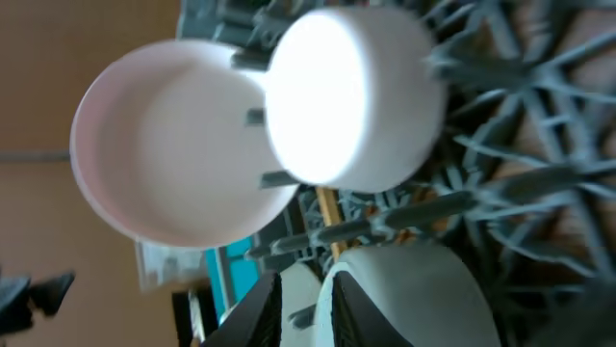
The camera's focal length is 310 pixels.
**Which way, and how far, should the hand shift sideways to be centered on the glossy round white bowl at (169, 158)? Reply in plain English.**
The arm's lateral step to align the jaws with the glossy round white bowl at (169, 158) is 113 mm left.

**How far in the gripper's pointing direction does the glossy round white bowl at (169, 158) lie beyond the fingertips? Reply in plain English.**
The fingertips would draw even with the glossy round white bowl at (169, 158) after a forward move of 167 mm.

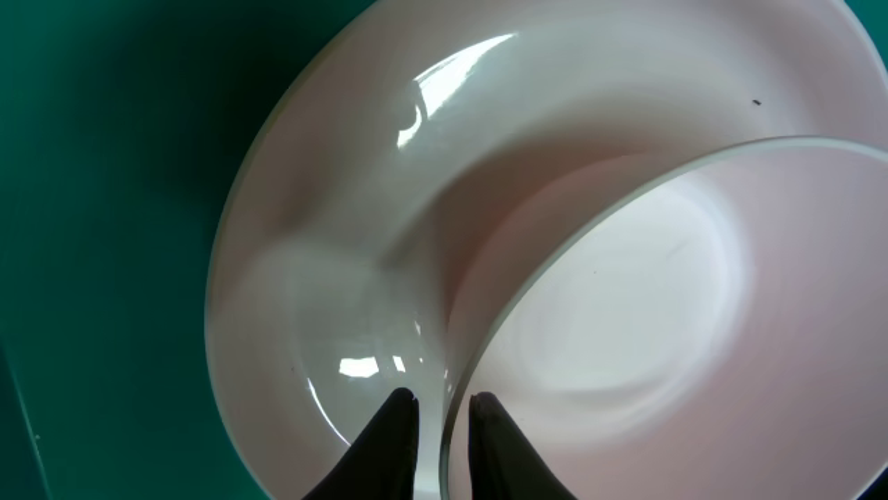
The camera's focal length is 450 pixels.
**Which way, and how far, should the hand shift sideways to be centered on the white bowl at (466, 97)? Reply in plain English.**
The arm's lateral step to align the jaws with the white bowl at (466, 97) is 6 mm right.

**How far in the gripper's pointing direction does the white bowl at (466, 97) lie beyond the fingertips? Reply in plain English.**
The fingertips would draw even with the white bowl at (466, 97) after a forward move of 43 mm.

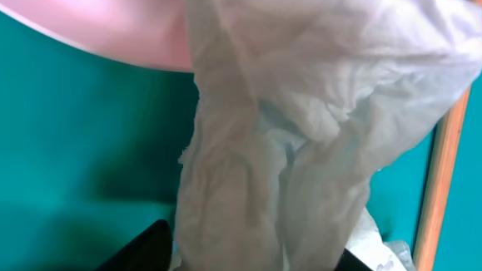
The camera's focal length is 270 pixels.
**Which way, and how far, should the hand shift sideways to be centered on the pink plate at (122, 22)? Reply in plain English.**
The arm's lateral step to align the jaws with the pink plate is 33 mm left.

**How far in the gripper's pointing direction does the pink plate lie beyond the fingertips? Reply in plain English.**
The fingertips would draw even with the pink plate after a forward move of 17 mm.

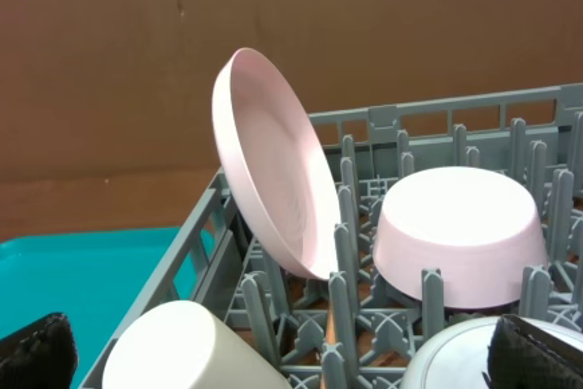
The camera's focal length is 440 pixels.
**Which way, and how far, should the hand shift sideways to be centered on the small cup at (184, 373)? Reply in plain English.**
The arm's lateral step to align the jaws with the small cup at (184, 373) is 39 mm left.

**How far in the gripper's pointing direction does the pink plate at (267, 144) lie beyond the fingertips? Reply in plain English.**
The fingertips would draw even with the pink plate at (267, 144) after a forward move of 258 mm.

